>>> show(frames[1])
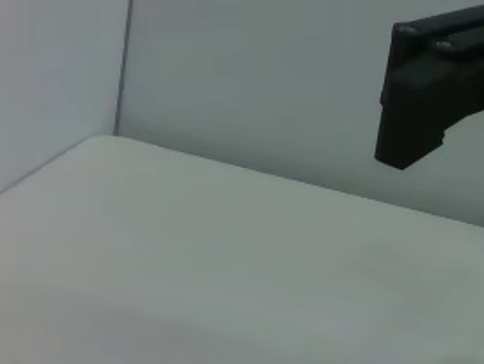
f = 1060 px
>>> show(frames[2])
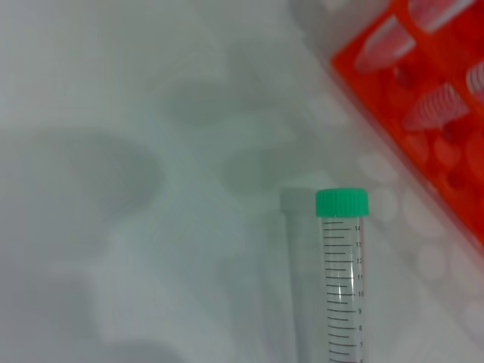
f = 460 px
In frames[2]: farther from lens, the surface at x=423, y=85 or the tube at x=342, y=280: the surface at x=423, y=85
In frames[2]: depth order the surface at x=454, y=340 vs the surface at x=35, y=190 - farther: the surface at x=454, y=340
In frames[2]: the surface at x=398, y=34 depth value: 7.6 inches
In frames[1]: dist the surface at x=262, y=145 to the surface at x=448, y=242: 7.1 inches
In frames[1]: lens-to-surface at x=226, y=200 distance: 31.7 inches
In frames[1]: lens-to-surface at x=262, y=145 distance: 34.8 inches
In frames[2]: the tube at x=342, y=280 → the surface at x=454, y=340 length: 3.0 inches
